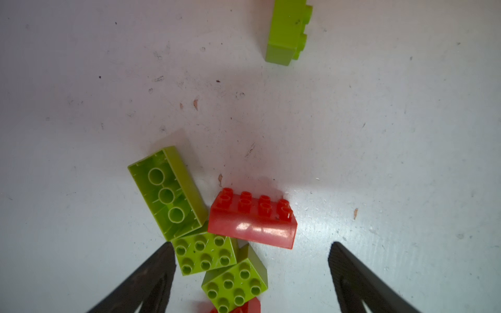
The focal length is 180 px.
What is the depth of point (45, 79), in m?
0.149
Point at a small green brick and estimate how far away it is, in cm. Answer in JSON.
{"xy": [206, 251], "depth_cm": 14.3}
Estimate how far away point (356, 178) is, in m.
0.151
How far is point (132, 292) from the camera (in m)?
0.064
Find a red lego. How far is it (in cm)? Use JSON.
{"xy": [249, 218], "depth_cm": 12.7}
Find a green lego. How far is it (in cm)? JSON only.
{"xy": [167, 188], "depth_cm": 13.5}
